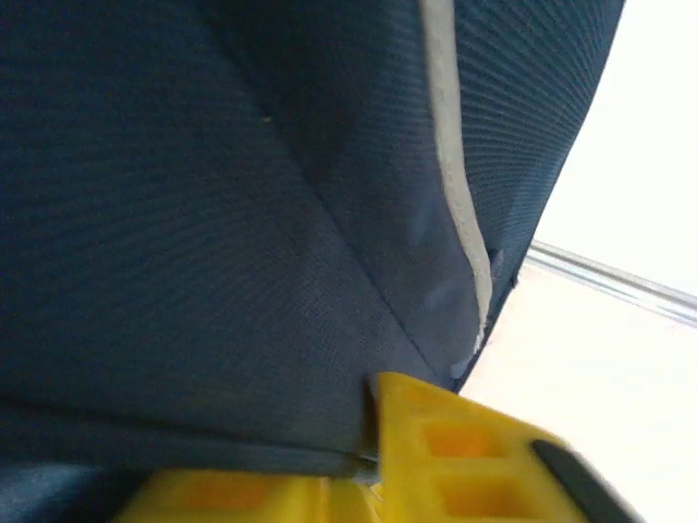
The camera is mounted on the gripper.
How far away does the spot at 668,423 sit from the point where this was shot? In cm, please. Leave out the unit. 59.9
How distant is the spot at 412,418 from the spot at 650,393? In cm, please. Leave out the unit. 72.9
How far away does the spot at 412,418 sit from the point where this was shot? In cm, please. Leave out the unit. 6.9
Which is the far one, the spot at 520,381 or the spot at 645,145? spot at 520,381
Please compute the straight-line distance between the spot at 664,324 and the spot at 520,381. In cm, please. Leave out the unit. 24.7
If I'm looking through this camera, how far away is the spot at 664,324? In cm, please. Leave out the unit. 67.1
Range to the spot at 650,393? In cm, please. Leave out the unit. 62.5
